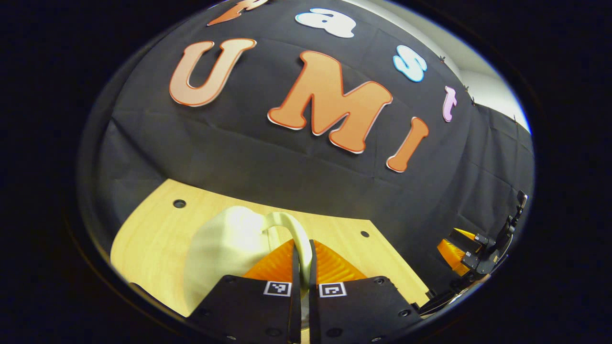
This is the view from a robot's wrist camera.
depth of the point at <369, 73>
39.6 cm.
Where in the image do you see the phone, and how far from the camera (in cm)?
Not visible.
Is a white pitcher in the frame? (yes/no)
Yes.
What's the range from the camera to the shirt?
Shirt not visible.
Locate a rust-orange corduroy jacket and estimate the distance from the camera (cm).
Not in the image.
